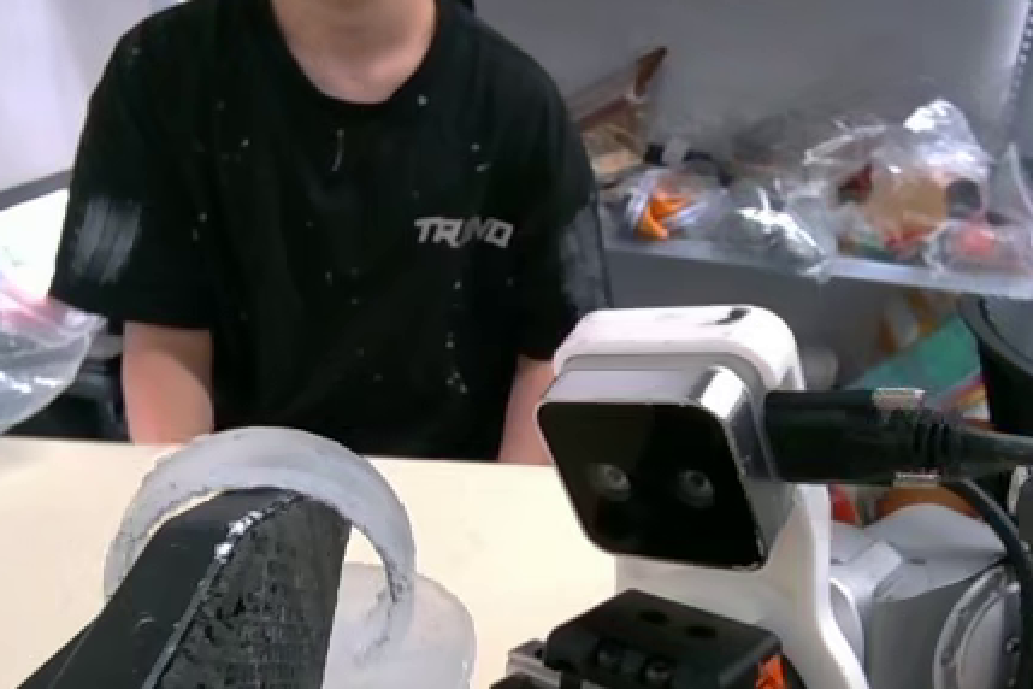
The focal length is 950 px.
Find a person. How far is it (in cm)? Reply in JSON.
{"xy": [345, 148], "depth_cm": 82.5}
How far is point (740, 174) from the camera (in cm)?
157.7
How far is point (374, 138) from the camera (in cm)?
82.7
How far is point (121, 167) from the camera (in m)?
0.80
